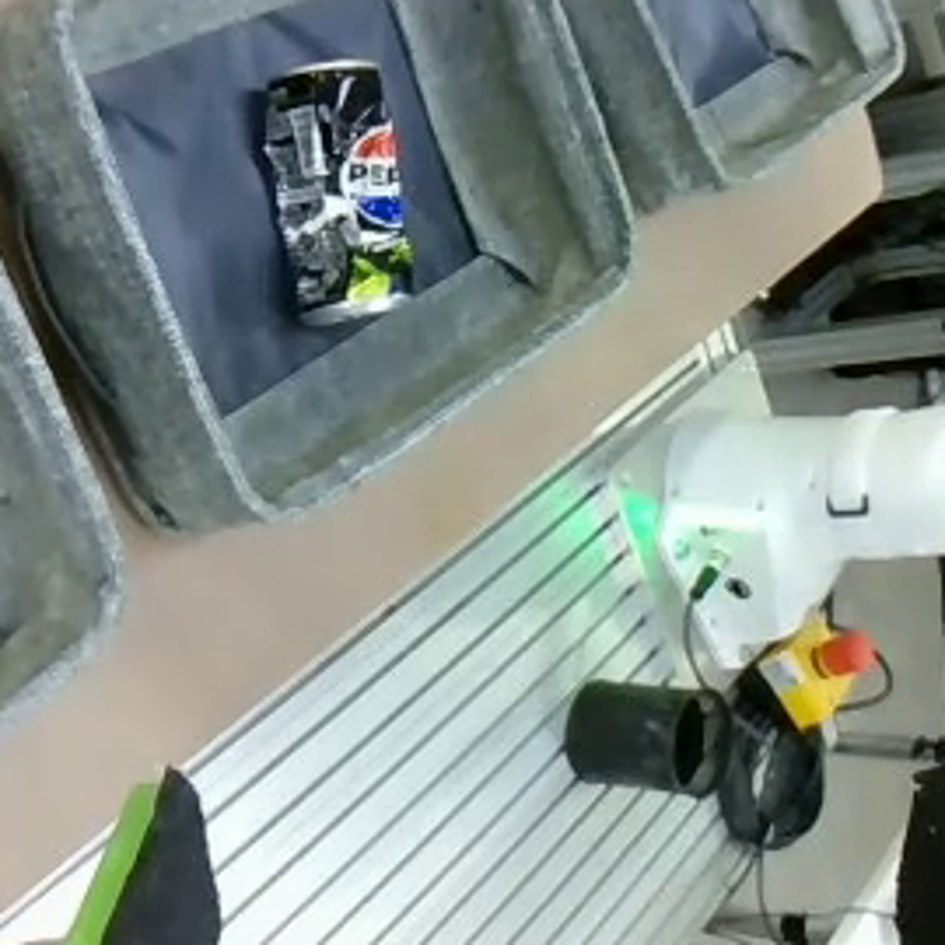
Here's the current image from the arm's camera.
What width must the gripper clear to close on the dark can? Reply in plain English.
I'd put it at 55 millimeters.
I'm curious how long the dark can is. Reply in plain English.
Around 111 millimeters long.
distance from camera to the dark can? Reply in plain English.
Around 537 millimeters.
